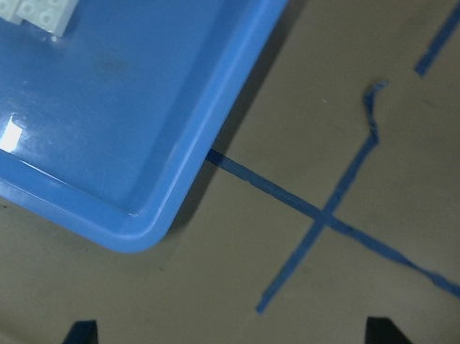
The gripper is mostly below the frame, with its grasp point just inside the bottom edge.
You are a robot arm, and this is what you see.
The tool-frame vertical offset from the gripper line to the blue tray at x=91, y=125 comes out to 0.077 meters up.
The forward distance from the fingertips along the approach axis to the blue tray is 0.211 meters.
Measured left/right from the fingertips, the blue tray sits 0.100 meters to the left.
